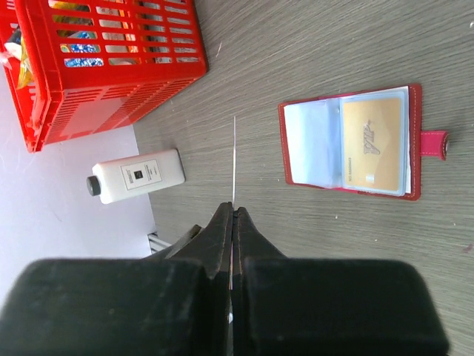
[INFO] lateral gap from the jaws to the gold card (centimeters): 12.8 to the right
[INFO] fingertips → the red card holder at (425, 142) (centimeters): 19.6
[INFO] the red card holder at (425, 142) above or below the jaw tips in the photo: above
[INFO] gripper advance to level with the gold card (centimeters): 13.3
